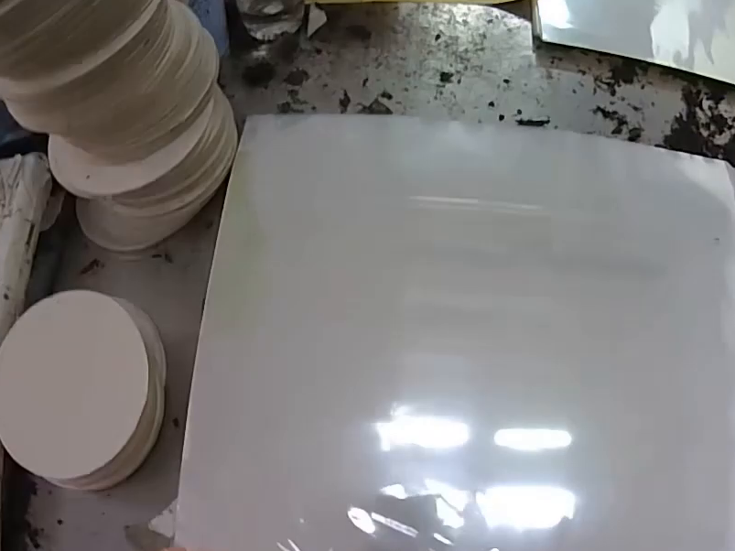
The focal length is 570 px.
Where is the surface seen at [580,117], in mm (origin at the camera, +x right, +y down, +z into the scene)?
(222, -172, 551)

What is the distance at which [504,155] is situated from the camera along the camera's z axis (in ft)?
1.68

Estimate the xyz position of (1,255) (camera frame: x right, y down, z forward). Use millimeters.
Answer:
(-339, -28, 444)

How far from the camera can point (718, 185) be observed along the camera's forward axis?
47.9 cm

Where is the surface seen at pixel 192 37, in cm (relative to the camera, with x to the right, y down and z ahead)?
(-13.9, -19.3, 40.9)

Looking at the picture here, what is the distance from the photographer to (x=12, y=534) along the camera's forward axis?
40.9 centimetres

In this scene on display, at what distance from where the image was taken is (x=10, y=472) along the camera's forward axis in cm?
42.9

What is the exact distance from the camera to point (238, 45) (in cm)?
60.5

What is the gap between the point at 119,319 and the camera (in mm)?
398

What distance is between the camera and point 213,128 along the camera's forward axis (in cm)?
47.8

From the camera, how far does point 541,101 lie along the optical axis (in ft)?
1.83

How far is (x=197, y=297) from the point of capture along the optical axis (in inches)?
18.74
